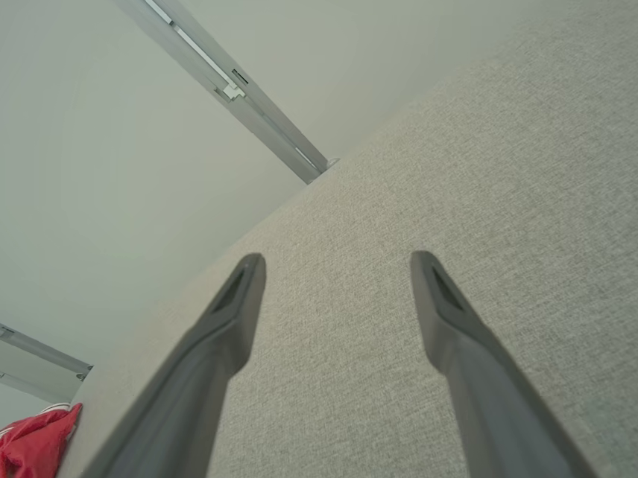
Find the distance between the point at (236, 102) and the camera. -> About 71.0 cm from the camera.
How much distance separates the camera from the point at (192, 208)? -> I'd say 84.9 cm.
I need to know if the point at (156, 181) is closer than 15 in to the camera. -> nope
